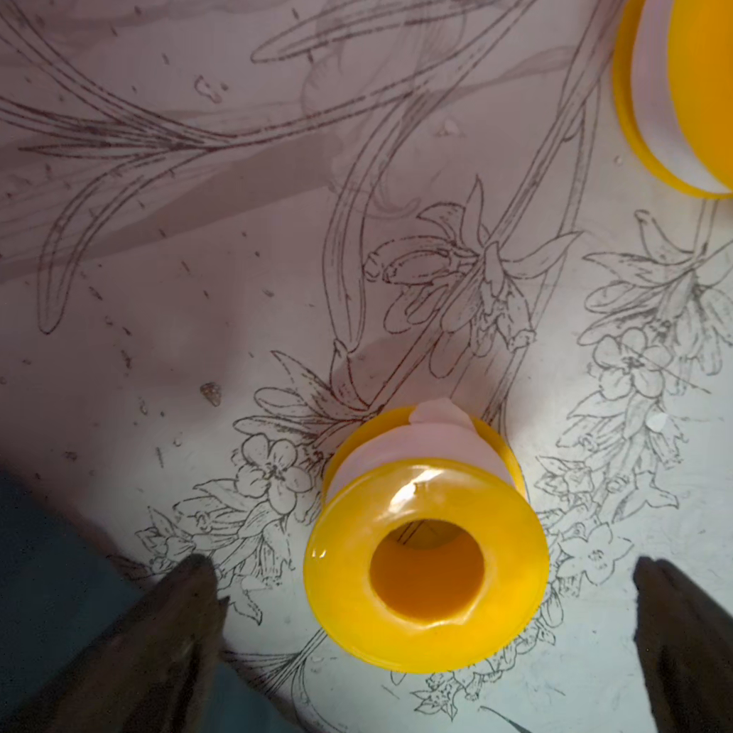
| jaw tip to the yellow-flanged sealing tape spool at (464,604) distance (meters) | 0.024 |
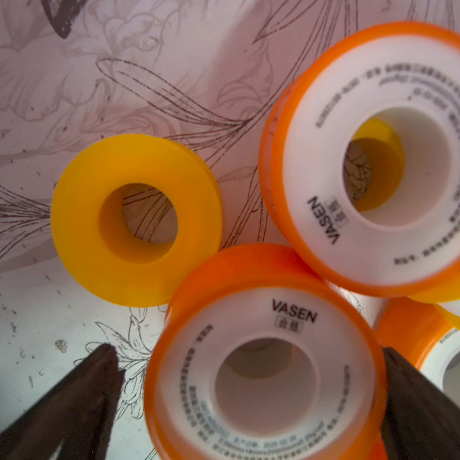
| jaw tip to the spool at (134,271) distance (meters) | 0.049 |
